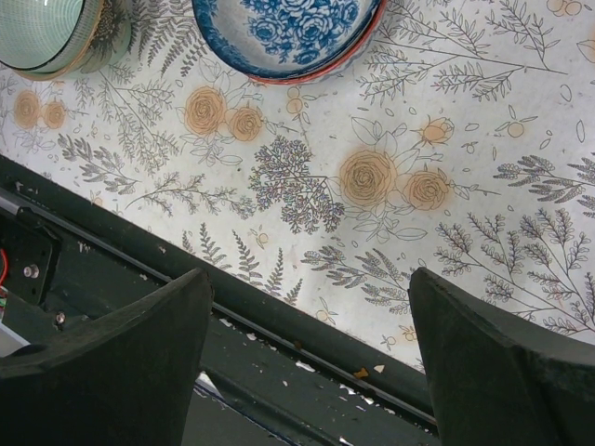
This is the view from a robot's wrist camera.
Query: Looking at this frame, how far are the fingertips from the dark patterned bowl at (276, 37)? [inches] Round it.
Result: 8 in
